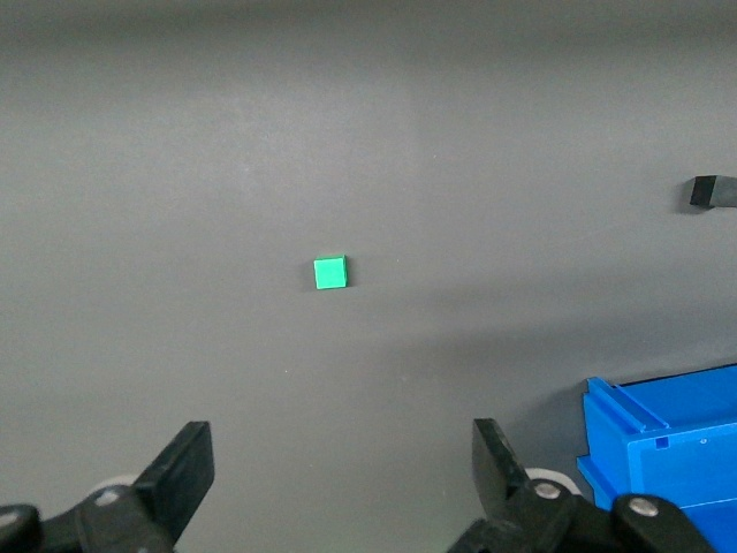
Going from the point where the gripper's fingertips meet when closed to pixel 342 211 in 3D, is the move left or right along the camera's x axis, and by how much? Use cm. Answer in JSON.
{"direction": "left", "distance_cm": 2.7}

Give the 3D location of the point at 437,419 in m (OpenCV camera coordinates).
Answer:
(0.090, 0.191, 0.617)

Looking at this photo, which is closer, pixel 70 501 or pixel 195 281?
pixel 195 281

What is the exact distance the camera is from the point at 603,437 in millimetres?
548

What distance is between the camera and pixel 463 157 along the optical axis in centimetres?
54.5

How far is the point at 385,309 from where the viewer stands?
586 mm

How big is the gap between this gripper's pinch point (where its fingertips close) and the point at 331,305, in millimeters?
425

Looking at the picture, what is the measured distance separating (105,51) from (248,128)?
187 millimetres

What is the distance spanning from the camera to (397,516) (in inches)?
25.53

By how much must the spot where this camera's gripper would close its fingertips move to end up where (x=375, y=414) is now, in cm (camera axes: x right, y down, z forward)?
(1.6, 12.1, 45.2)

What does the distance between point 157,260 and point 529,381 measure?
518 millimetres

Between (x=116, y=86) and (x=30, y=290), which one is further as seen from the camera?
(x=30, y=290)

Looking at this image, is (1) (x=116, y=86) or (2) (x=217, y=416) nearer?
(1) (x=116, y=86)

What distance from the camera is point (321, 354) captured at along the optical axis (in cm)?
59.9

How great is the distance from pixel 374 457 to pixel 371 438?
0.102ft

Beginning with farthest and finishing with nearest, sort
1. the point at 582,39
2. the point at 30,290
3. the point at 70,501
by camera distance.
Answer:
the point at 70,501 > the point at 30,290 > the point at 582,39

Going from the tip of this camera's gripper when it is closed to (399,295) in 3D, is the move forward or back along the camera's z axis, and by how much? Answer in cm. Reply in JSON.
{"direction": "forward", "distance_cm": 41.7}

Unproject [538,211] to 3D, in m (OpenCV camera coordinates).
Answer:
(0.208, -0.088, 0.557)

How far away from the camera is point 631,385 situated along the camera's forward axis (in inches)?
23.39

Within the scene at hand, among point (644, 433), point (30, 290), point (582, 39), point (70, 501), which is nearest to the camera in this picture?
point (644, 433)

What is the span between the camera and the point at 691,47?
1.695 feet

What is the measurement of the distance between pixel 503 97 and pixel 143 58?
0.43m

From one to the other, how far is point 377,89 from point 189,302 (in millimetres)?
360

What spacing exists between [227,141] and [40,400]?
44.7 cm

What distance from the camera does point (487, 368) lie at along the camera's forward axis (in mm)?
600

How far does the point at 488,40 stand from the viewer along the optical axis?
518 millimetres

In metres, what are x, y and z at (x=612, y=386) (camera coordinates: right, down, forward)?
(0.325, 0.142, 0.600)
